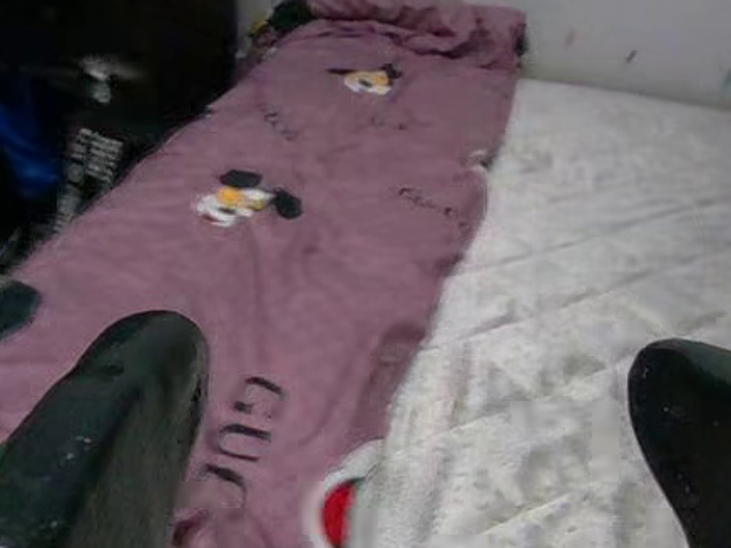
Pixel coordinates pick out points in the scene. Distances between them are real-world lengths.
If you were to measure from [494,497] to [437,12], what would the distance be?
1.013 meters

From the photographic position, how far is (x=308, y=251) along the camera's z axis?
0.733 metres

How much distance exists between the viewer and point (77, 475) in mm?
61

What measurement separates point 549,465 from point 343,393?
178 millimetres

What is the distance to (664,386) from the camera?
0.091 m

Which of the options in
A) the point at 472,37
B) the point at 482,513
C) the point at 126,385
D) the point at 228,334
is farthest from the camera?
the point at 472,37

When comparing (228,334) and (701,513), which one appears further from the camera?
(228,334)

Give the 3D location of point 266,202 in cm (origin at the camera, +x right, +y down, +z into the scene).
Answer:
(-11.7, -8.3, 82.0)

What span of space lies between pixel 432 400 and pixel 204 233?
0.328 meters

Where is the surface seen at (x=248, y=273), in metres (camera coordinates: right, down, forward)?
(-0.118, 0.000, 0.692)

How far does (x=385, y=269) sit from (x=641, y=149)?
0.606 m

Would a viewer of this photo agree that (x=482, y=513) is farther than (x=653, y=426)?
Yes

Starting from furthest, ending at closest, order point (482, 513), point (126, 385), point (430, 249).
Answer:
1. point (430, 249)
2. point (482, 513)
3. point (126, 385)

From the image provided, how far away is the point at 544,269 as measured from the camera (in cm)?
78.5

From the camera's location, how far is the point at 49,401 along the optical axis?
71 millimetres

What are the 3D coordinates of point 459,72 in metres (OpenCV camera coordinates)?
(0.167, -0.357, 1.235)

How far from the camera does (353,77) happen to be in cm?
117.9

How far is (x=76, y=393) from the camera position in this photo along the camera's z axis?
0.072 meters

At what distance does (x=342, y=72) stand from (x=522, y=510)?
88.6 cm

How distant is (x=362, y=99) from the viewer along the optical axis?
1.107m

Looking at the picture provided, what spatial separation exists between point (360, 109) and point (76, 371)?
3.382 ft

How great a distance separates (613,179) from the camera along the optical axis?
3.277 ft

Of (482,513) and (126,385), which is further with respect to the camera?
(482,513)
